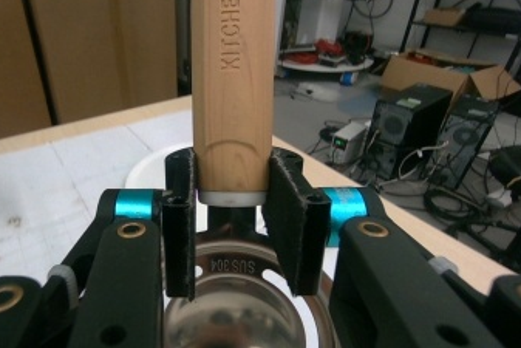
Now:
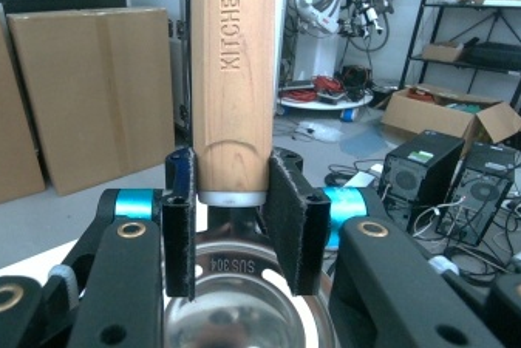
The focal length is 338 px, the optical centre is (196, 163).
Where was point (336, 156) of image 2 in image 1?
[332, 114]
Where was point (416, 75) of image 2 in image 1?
[418, 39]
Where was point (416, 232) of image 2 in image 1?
[401, 176]
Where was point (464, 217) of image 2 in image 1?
[445, 161]
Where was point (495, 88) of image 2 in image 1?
[493, 54]
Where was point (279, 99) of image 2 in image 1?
[280, 62]
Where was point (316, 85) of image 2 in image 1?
[317, 48]
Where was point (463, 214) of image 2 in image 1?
[444, 158]
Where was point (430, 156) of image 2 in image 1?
[417, 103]
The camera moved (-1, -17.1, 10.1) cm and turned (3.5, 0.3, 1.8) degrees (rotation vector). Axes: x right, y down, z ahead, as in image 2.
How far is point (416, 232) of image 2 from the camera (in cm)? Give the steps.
Match in image 1: (401, 176)
Lens distortion: small
Without the rotation = (401, 176) rotated by (-3.5, -0.3, -1.8) degrees = (400, 190)
Disparity in y = 190 - 232 = -42 px
Pixels from centre = 190 - 163 = 27 px
Depth = (focal length * move down - pixels from centre * move ahead) / disparity = (338 * (-17.1) - 27 * 10.1) / (-42) = (-5779.8 - 272.7) / (-42) = -6052.5 / (-42) = 144.1 cm
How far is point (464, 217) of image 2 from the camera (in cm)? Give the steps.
Match in image 1: (445, 161)
Lens distortion: small
Without the rotation = (445, 161) rotated by (-3.5, -0.3, -1.8) degrees = (443, 174)
Disparity in y = 174 - 217 = -43 px
Pixels from centre = 174 - 163 = 11 px
Depth = (focal length * move down - pixels from centre * move ahead) / disparity = (338 * (-17.1) - 11 * 10.1) / (-43) = (-5779.8 - 111.1) / (-43) = -5890.9 / (-43) = 137.0 cm
